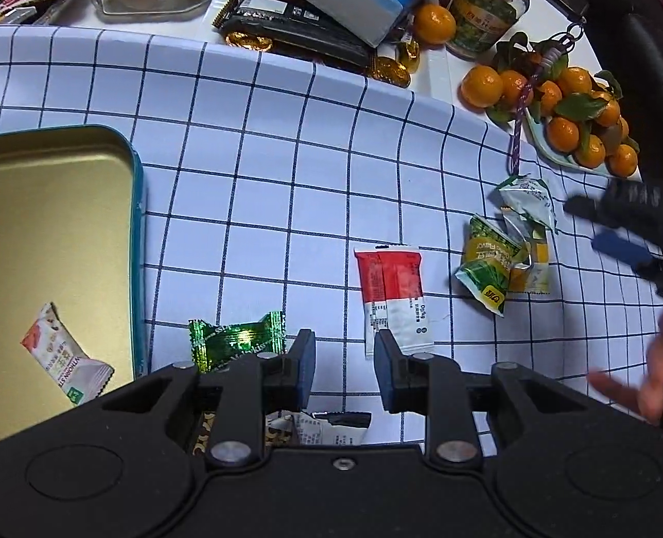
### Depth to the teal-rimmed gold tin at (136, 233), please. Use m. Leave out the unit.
0.20

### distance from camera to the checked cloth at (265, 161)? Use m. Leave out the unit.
0.27

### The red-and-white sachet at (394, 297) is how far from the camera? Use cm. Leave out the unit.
25

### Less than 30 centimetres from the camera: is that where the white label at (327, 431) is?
Yes.

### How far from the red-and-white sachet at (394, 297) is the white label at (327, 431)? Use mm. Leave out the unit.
98

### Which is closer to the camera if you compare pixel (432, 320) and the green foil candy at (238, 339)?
green foil candy at (238, 339)

